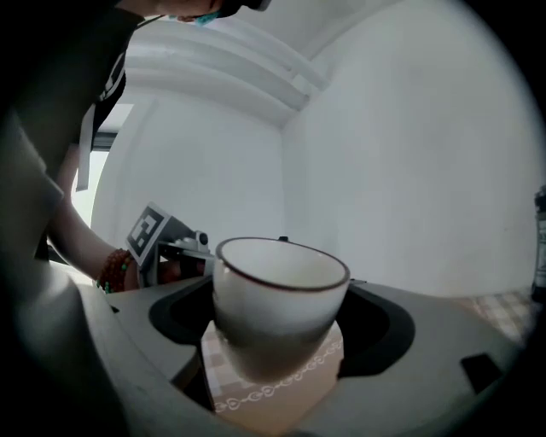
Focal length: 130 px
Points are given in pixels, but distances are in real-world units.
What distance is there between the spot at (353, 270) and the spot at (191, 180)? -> 858 millimeters
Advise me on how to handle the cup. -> Grip it gently but securely around its sides, keep it upright, and set it down softly since it could chip or break.
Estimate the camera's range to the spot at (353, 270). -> 448 millimeters
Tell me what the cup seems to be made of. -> It looks like glazed ceramic.
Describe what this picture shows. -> A fisheye view shows a white cup with a dark rim held between the black jaws of a gripper, with a checkered surface below, plain white walls behind, and a person on the left wearing a beaded bracelet and holding a device with a black-and-white marker.
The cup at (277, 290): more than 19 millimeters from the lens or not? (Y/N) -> Y
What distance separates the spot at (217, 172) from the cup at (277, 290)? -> 740 millimeters
